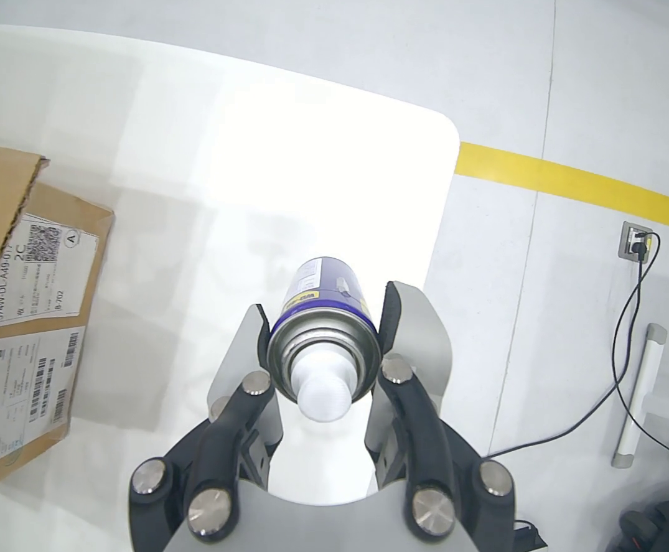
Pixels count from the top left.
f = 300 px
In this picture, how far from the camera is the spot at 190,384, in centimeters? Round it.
29 cm.

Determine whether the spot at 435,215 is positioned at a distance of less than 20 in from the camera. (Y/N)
Y.

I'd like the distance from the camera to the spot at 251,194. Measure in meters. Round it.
0.29 m.

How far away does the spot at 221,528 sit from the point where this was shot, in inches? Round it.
2 in.

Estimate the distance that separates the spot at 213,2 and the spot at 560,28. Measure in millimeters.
1079 mm.

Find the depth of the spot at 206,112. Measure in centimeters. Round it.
29 cm.

